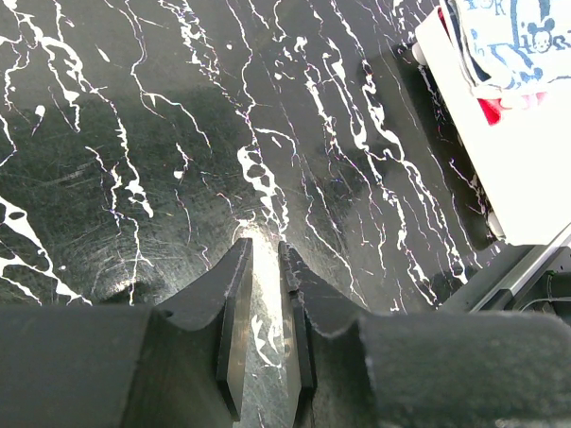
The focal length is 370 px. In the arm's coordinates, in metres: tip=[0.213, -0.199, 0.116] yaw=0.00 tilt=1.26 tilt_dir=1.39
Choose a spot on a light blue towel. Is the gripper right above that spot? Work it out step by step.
Light blue towel: at (509, 21)
Spot straight below the gripper: (182, 283)
Offset right in the picture ≈ 0.306 m
Offset up in the picture ≈ 0.296 m
Picture right, in the arm's axes = (cos(yaw), sin(yaw)) = (cos(0.00), sin(0.00)) = (1.000, 0.000)
Picture up, in the arm's axes = (-sin(yaw), cos(yaw)) = (0.000, 1.000)
Move = offset right × picture right + offset up × picture up = 0.306 × (1.000, 0.000) + 0.296 × (0.000, 1.000) = (0.306, 0.296) m
Target = tip + move = (0.213, -0.199) + (0.306, 0.296) = (0.519, 0.097) m
Distance to move = √(0.306² + 0.296²) = 0.426 m
Lined up (within 0.02 m)? 0.426 ≥ 0.02, so no
